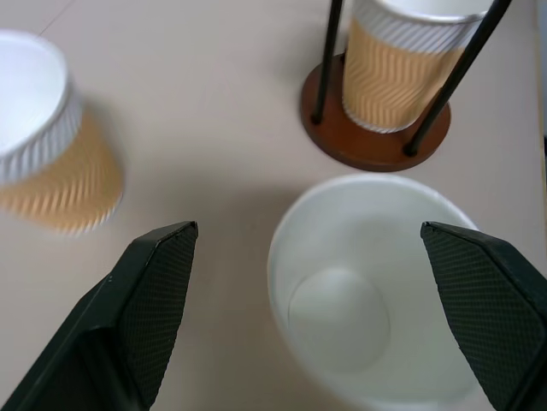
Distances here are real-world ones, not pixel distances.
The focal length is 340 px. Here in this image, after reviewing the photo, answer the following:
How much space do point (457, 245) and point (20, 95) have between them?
19.8cm

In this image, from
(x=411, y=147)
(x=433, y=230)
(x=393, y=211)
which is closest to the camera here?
(x=433, y=230)

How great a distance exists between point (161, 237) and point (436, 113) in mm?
167

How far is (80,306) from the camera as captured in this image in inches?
2.44

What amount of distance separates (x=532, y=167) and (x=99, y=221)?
281mm

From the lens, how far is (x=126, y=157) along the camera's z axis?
0.228 metres

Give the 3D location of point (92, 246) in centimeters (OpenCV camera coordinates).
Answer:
(-10.9, 2.4, 20.2)

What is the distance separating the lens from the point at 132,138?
23.5 centimetres

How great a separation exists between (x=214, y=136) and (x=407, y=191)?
0.496ft

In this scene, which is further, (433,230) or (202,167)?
(202,167)

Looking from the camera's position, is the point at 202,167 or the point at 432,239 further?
the point at 202,167

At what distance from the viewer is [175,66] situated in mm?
263

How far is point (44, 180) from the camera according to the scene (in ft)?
0.483

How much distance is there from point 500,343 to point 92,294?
83 millimetres

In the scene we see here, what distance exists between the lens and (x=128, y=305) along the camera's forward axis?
0.061m

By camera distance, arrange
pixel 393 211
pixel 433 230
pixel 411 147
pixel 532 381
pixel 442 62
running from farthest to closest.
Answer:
pixel 411 147 > pixel 442 62 > pixel 393 211 > pixel 433 230 > pixel 532 381

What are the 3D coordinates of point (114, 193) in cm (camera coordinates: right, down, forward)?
(-9.4, -0.8, 19.8)

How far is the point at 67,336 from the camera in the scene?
0.187 feet

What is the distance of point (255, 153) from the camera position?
0.751ft

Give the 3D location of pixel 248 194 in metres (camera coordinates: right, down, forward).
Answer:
(-0.016, -0.008, 0.215)

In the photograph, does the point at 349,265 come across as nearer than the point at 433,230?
No

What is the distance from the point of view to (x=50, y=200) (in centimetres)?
16.0

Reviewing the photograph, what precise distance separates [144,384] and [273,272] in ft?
0.184
